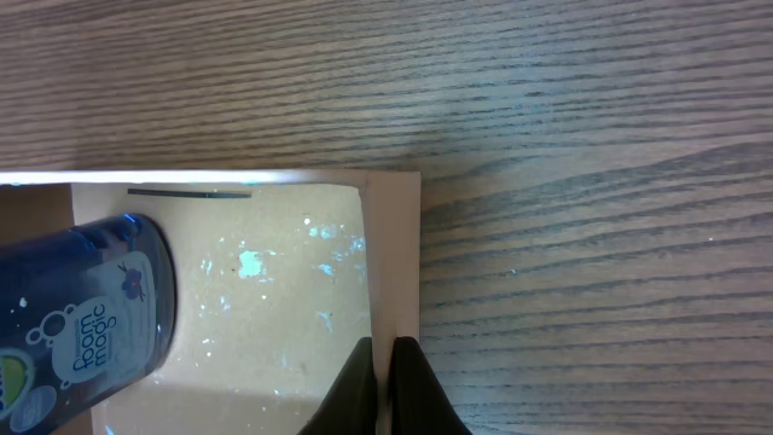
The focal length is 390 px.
Seen from the wrist camera, the bottle at pixel 87,277 is offset from the fingertips by 11.7 centimetres to the left.
